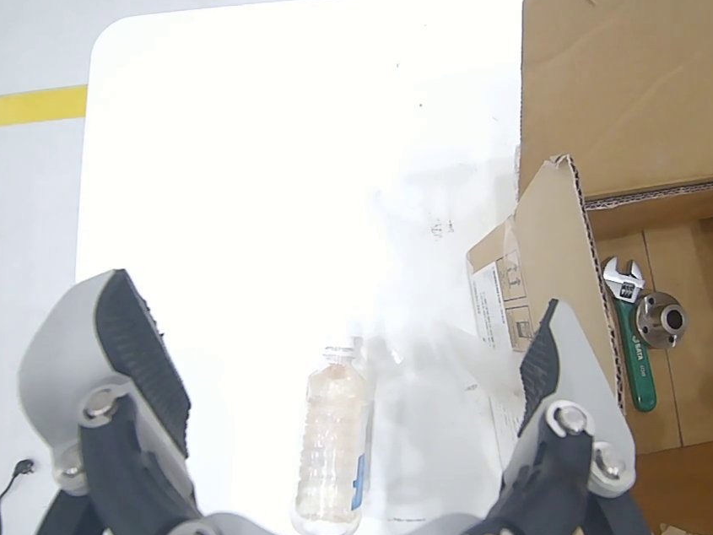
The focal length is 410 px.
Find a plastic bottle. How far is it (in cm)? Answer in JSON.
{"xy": [330, 444], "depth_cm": 38.2}
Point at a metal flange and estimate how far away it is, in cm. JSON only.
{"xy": [664, 322], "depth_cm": 37.9}
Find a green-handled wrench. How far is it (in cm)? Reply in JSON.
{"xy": [634, 348], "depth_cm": 40.0}
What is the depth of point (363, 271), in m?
0.434
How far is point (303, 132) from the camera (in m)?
0.461
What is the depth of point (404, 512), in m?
0.401
